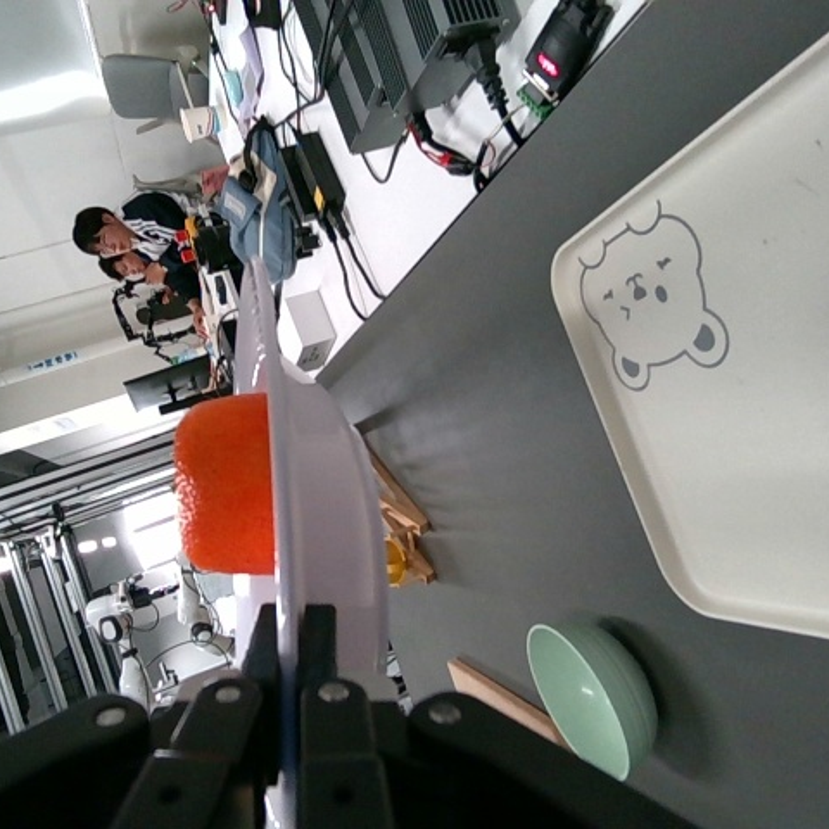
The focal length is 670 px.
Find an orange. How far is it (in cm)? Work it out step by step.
Position in the image: (223, 486)
Edges: (218, 399), (228, 572)
Apparent size = √((228 - 218)² + (572 - 399)²) = 173 px
Real size ≈ 5.1 cm
Depth = focal length · real size / apparent size = 670 · 5.1 / 173 = 19.8 cm
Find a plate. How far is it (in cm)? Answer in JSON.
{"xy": [327, 486], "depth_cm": 17.2}
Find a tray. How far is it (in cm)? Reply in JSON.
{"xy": [738, 398], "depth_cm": 37.2}
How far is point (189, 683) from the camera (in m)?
0.128
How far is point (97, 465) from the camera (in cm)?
138.2
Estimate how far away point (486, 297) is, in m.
0.607
